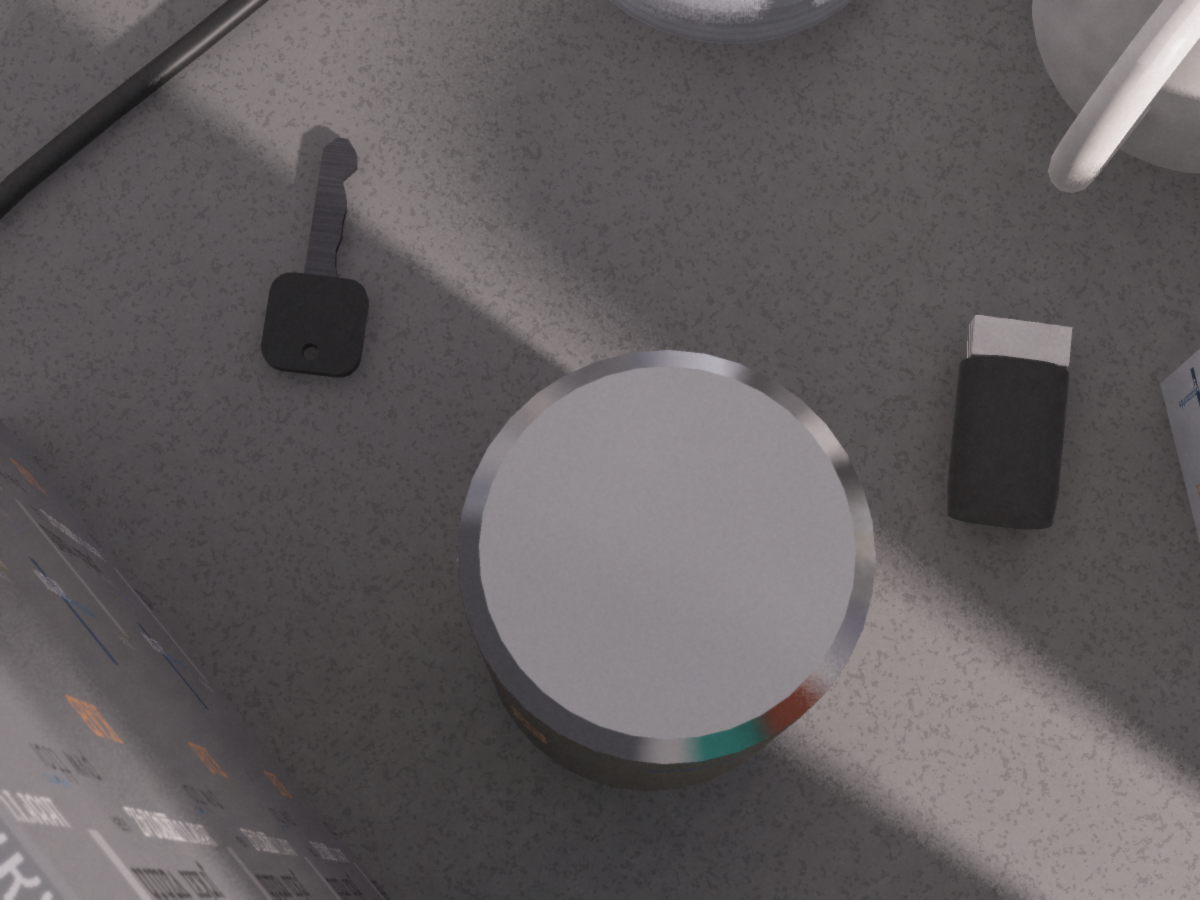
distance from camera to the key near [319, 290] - 49 cm
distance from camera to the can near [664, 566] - 37 cm
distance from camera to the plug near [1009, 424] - 47 cm
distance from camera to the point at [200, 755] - 34 cm
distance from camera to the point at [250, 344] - 49 cm
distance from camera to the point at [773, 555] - 37 cm
